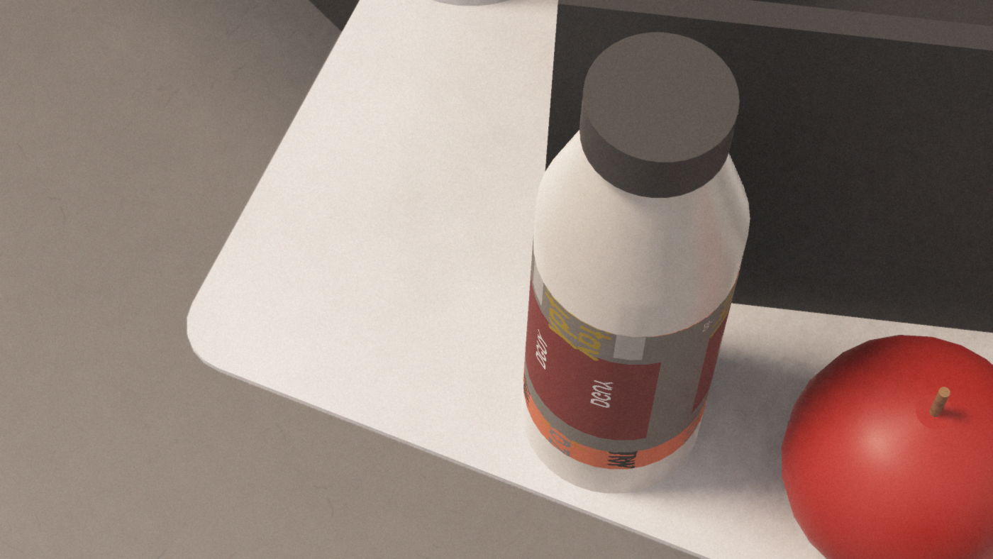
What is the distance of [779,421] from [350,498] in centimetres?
74.2

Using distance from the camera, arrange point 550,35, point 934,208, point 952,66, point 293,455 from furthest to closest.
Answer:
point 293,455 > point 550,35 > point 934,208 > point 952,66

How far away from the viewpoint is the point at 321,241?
0.539m

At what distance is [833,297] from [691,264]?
118 millimetres

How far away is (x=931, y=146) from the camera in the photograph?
1.505 ft

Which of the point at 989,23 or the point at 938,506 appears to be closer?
the point at 938,506

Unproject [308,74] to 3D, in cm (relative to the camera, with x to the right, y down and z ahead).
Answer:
(-12.7, -13.8, 138.3)

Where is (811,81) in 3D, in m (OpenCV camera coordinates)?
(0.068, -0.043, 0.442)

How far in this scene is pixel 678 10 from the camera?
1.407 ft

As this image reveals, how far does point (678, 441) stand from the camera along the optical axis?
49.1 cm

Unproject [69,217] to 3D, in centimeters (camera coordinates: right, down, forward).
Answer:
(-27.6, -4.0, 132.6)

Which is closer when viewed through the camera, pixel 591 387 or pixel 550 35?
pixel 591 387

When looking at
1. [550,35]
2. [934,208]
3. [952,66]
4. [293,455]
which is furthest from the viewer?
[293,455]

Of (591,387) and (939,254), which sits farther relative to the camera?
(939,254)

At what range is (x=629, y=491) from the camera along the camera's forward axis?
0.505 metres

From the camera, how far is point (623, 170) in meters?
0.392

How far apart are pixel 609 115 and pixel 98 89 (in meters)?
1.030

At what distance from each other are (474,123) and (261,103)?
2.727ft

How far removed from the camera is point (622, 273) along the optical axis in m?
0.415

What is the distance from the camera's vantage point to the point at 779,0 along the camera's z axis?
576 mm

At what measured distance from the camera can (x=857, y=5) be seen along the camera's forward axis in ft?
1.888

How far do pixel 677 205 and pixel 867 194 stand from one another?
0.302ft

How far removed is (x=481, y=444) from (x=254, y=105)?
2.912 ft
